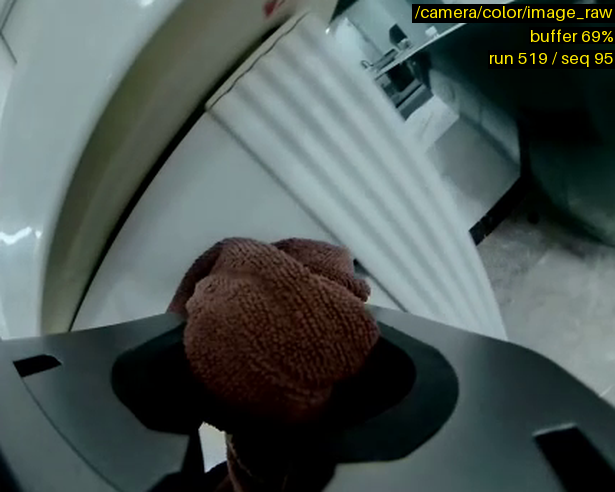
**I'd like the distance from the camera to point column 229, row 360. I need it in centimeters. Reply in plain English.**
Maybe 6.2 cm.

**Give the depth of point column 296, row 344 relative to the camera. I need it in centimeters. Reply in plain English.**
6.5 cm.

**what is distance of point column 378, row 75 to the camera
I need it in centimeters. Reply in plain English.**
Depth: 92.8 cm.

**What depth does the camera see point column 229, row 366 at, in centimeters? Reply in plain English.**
That's 6.2 cm.

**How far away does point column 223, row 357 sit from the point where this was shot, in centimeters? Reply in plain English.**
6.2 cm, roughly.

